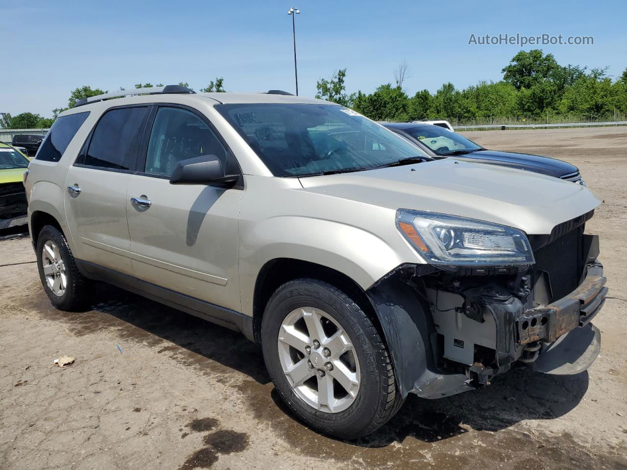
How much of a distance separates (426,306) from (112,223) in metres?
2.56

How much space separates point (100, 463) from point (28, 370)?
1500 millimetres

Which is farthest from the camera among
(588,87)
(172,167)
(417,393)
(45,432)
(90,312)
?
(588,87)

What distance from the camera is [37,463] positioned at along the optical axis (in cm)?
283

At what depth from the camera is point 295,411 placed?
305cm

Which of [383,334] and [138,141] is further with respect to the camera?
[138,141]

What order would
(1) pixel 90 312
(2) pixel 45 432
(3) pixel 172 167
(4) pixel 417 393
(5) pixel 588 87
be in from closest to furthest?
(4) pixel 417 393 < (2) pixel 45 432 < (3) pixel 172 167 < (1) pixel 90 312 < (5) pixel 588 87

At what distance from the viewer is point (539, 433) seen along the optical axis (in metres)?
2.95

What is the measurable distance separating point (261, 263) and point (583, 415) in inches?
79.5

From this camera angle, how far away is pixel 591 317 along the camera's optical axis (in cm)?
290

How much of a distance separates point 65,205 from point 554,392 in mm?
3981

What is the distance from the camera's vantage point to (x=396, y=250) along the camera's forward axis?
2486mm

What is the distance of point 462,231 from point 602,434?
1.44 metres

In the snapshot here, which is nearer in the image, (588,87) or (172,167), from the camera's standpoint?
(172,167)

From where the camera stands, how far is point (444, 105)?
5769 cm

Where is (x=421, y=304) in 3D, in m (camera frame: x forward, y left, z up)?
(2.65, -0.52, -0.34)

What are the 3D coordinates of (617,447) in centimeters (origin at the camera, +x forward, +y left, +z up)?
(281, -156, -109)

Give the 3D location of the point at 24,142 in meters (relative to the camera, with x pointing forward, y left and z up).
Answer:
(16.36, 8.61, 2.77)

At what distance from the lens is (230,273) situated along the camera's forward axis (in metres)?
3.26

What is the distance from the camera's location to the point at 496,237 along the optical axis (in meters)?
2.49

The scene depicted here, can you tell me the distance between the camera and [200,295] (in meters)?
3.54

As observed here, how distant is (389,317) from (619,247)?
17.4 feet

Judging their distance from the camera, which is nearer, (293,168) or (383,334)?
(383,334)
